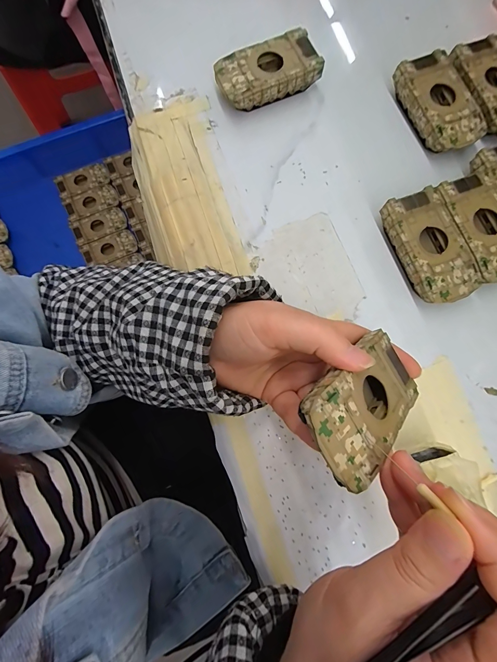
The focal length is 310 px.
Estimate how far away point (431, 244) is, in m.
0.255
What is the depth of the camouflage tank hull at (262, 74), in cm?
29.8
